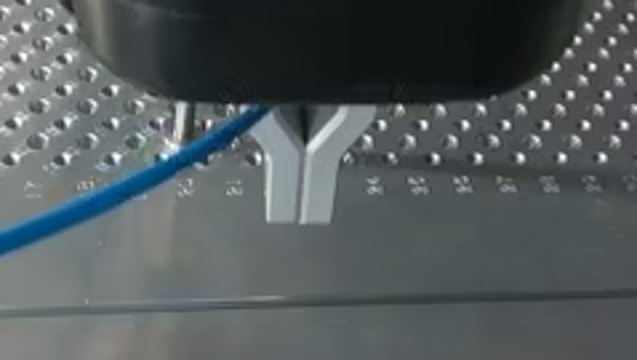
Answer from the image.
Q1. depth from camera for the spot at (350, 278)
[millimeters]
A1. Looks like 313 mm.

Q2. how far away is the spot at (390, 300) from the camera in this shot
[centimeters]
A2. Maybe 31.1 cm.

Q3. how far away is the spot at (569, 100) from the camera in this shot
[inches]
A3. About 16.0 in.

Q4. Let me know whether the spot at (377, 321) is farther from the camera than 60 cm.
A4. no

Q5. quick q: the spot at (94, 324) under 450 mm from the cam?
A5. yes

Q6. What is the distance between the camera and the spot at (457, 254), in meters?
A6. It's 0.331 m away.

